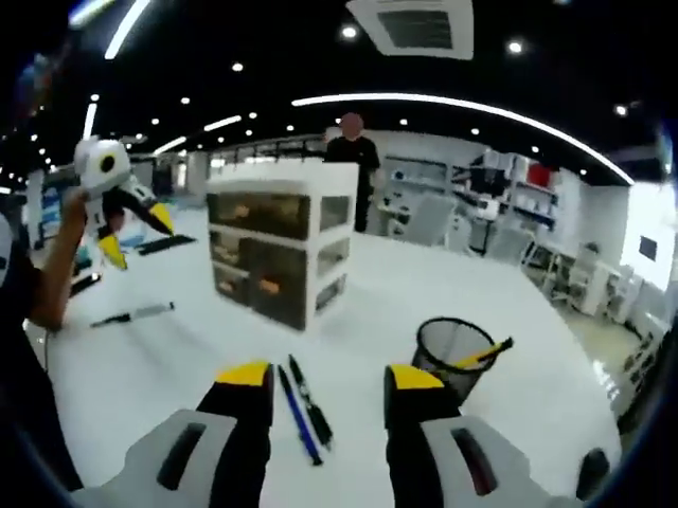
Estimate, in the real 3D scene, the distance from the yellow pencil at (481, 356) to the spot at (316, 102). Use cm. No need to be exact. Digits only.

424

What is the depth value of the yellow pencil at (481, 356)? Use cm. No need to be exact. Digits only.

16

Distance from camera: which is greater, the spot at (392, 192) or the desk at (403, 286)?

spot at (392, 192)

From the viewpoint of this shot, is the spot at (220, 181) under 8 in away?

Nope.

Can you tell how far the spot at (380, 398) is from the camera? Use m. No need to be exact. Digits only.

0.22

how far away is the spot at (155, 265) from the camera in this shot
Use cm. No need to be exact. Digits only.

52

